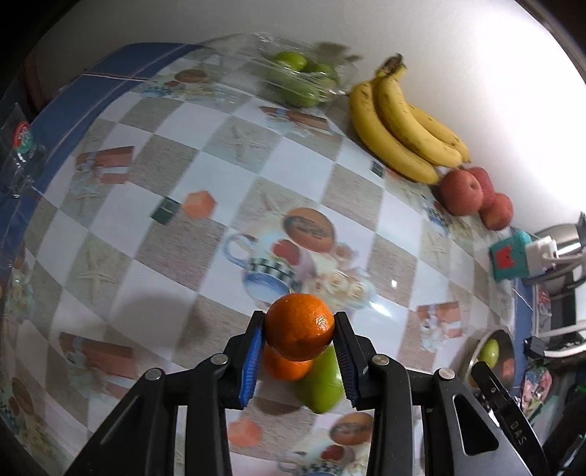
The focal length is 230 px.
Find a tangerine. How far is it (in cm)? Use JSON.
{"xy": [297, 321], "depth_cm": 9.6}
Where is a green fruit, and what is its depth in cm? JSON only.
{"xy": [320, 389], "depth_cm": 13.9}
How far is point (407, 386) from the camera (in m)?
0.055
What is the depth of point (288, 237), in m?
0.197
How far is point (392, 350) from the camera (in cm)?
19.8
